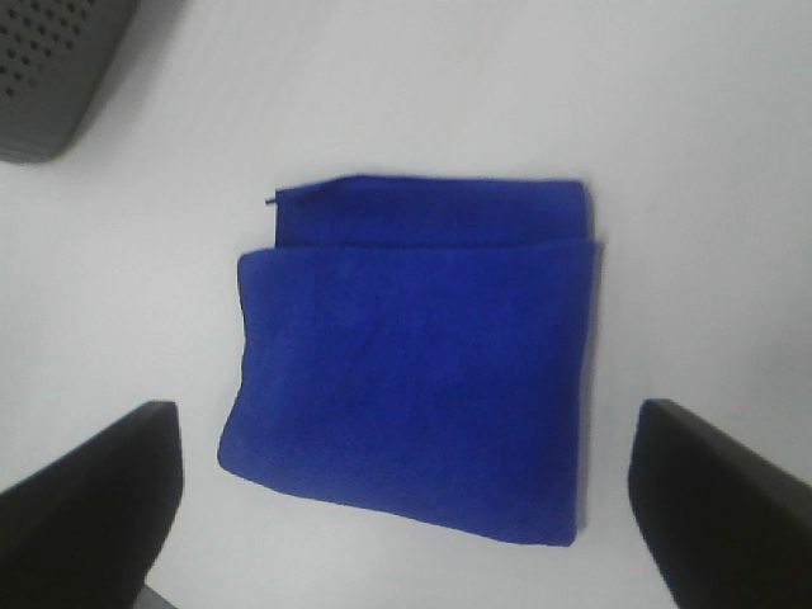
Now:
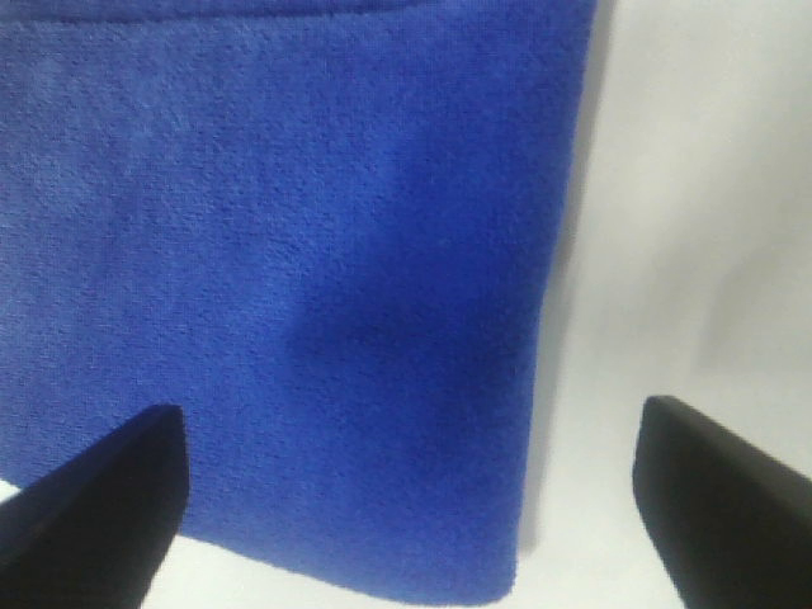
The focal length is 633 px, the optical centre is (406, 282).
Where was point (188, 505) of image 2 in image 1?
[389, 485]
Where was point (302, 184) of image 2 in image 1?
[468, 314]
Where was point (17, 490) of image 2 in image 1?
[273, 493]
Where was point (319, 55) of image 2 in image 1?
[481, 261]
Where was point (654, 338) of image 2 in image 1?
[633, 395]
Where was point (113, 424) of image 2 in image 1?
[350, 441]
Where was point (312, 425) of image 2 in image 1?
[463, 436]
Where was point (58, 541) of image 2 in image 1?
on the gripper
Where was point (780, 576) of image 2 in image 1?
on the gripper
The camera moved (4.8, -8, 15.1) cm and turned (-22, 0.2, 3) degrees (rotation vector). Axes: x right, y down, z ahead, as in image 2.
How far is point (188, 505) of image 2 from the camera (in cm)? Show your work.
Match in image 1: (389, 485)
Lens distortion: small
With the camera's turn undone = (389, 485) rotated by (22, -0.2, -3) degrees = (392, 236)
Shift in y = 236 - 505 = -269 px
Pixels from centre = 236 - 282 = -46 px
Depth = (focal length * move down - pixels from centre * move ahead) / shift = (633 * (-8) - (-46) * 15.1) / (-269) = (-5064 - (-694.6)) / (-269) = -4369.4 / (-269) = 16.2 cm
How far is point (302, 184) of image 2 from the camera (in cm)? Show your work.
Match in image 1: (468, 314)
Lens distortion: small
With the camera's turn undone = (468, 314) rotated by (22, -0.2, -3) degrees = (464, 59)
Shift in x = 464 - 302 = 162 px
Pixels from centre = 464 - 406 = 58 px
Depth = (focal length * move right - pixels from centre * move ahead) / shift = (633 * 4.8 - 58 * 15.1) / 162 = (3038.4 - 875.8) / 162 = 2162.6 / 162 = 13.3 cm
